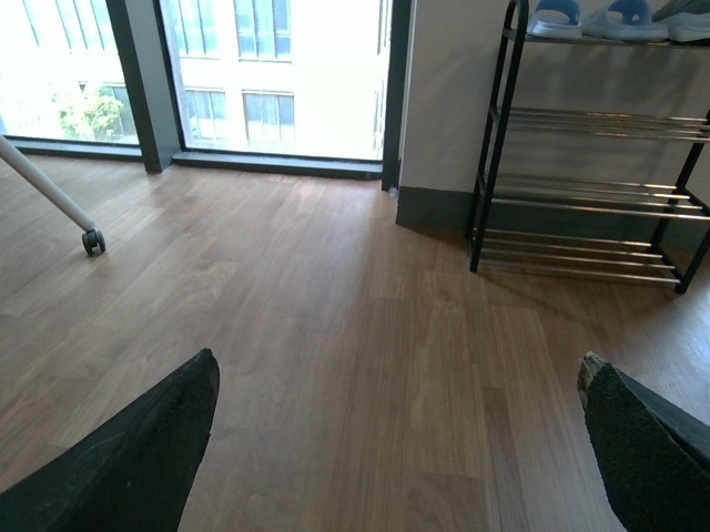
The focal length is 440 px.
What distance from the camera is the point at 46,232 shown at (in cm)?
120.0

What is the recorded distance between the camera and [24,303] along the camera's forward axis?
0.920m

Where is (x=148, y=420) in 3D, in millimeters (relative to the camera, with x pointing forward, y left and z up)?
(74, 35, -25)

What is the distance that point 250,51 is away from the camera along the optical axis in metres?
1.521

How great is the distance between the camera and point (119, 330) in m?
0.847

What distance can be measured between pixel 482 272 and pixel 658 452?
100.4 centimetres

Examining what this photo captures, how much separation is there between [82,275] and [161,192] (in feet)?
1.686

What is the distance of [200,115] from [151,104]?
200mm

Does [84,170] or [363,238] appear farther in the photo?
[84,170]

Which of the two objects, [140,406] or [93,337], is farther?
[93,337]

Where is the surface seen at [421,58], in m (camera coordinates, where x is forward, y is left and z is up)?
(1.058, -0.159, 0.513)

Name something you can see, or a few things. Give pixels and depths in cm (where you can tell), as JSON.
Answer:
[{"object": "tall windows", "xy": [277, 79]}, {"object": "caster", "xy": [94, 239], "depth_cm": 110.6}]

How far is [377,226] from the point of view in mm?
1253

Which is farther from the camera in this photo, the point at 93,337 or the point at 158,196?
the point at 158,196

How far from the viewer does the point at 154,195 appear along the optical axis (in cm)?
142.1

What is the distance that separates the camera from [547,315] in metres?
0.903

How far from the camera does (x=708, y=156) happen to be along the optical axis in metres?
1.038

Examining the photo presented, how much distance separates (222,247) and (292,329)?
39.3cm
